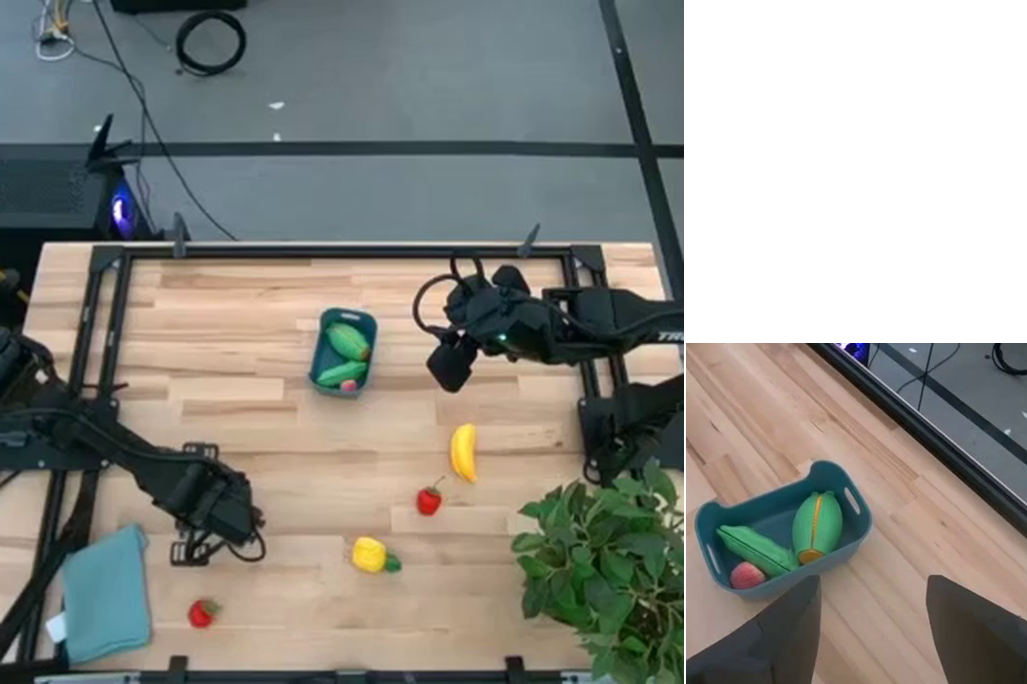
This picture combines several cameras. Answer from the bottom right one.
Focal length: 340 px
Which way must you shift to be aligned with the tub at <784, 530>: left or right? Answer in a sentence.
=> Compared with the jaws, the tub at <784, 530> is off to the left.
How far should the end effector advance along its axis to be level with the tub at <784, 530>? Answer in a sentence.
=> For the fingertips to be even with the tub at <784, 530>, the arm must advance 0.261 m.
